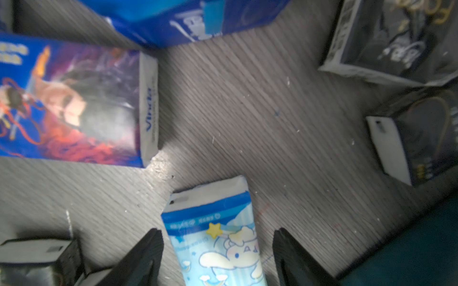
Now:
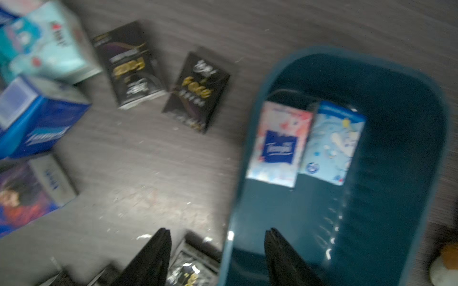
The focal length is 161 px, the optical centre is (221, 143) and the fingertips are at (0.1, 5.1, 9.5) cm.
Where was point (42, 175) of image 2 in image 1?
[144, 95]
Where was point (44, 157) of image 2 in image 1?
[153, 61]
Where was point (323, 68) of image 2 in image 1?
out of view
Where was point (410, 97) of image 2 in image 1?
out of view
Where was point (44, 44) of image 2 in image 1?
out of view
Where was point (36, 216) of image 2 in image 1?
[98, 160]
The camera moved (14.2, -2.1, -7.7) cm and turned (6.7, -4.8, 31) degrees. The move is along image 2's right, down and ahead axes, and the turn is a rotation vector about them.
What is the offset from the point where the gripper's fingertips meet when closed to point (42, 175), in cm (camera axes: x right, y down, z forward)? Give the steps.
Match in image 1: (144, 95)
Lens distortion: small
Corrected for the turn = (144, 95) rotated by (-6.7, 4.8, -31) degrees = (152, 156)
Parallax in x = 152 - 42 = 110 px
Pixels from centre = 152 - 221 = -69 px
Depth = (focal length · move right - pixels from centre · move ahead) / parallax = (161 · 14.2 - (-69) · (-7.7)) / 110 = (2286.2 - 531.3) / 110 = 1754.9 / 110 = 16.0 cm
Right of the camera ≈ -17.9 cm
Down from the camera ≈ 3.0 cm
Offset = (right, down, depth) - fingertips = (-17.9, 3.0, 16.0) - (0.1, 5.1, 9.5) = (-18.0, -2.1, 6.5) cm
Between the fingers? no
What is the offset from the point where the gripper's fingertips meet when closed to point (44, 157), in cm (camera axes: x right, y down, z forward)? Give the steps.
Match in image 1: (153, 61)
Lens distortion: small
Corrected for the turn = (153, 61) rotated by (-6.7, 4.8, -31) degrees = (145, 124)
Parallax in x = 145 - 44 = 101 px
Pixels from centre = 145 - 221 = -76 px
Depth = (focal length · move right - pixels from centre · move ahead) / parallax = (161 · 14.2 - (-76) · (-7.7)) / 101 = (2286.2 - 585.2) / 101 = 1701 / 101 = 16.8 cm
Right of the camera ≈ -18.6 cm
Down from the camera ≈ 1.3 cm
Offset = (right, down, depth) - fingertips = (-18.6, 1.3, 16.8) - (0.1, 5.1, 9.5) = (-18.7, -3.8, 7.3) cm
Between the fingers? no
